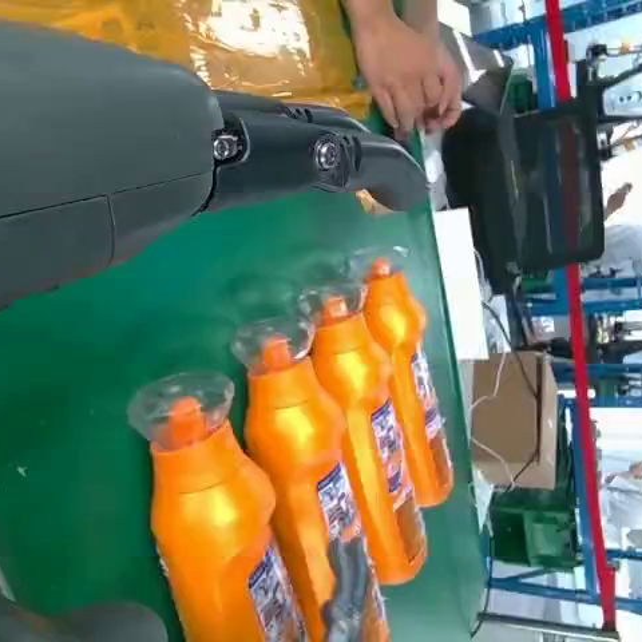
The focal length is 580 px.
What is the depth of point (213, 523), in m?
0.325
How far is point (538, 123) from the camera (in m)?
1.639
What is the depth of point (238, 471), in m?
0.341
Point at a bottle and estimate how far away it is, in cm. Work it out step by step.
Position in the image: (214, 498)
Edge pixels: (151, 527), (274, 499)
Size in pixels = sqrt((274 - 151)^2 + (527 - 499)^2) = 126 px
Actual size ≈ 7.4 cm
Distance = focal length * actual size / size in pixels = 580 * 7.4 / 126 = 34.1 cm
